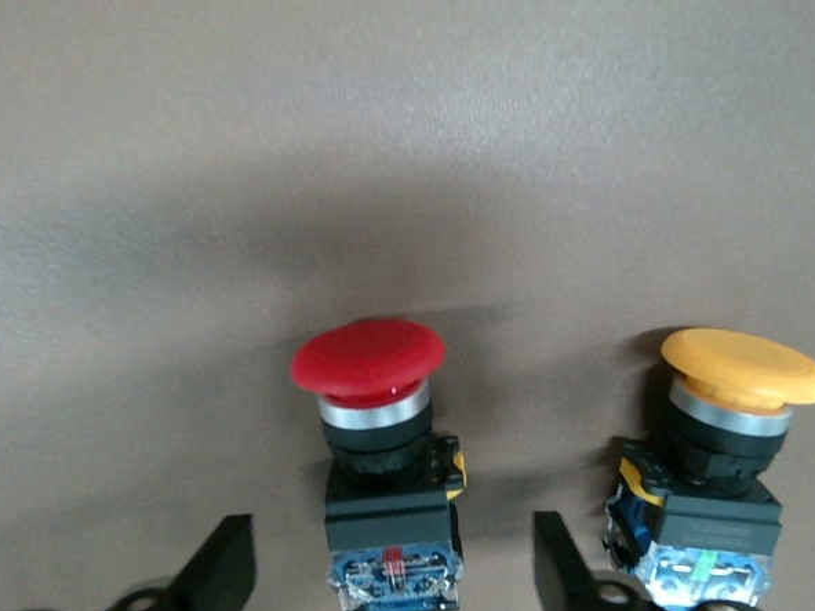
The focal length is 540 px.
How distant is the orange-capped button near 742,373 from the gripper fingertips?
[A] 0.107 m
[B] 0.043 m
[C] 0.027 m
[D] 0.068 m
[A] 0.107 m
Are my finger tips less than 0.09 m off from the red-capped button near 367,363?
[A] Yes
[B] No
[A] Yes
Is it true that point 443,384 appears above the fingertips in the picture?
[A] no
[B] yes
[B] yes
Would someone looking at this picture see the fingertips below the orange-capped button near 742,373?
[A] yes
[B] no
[A] yes
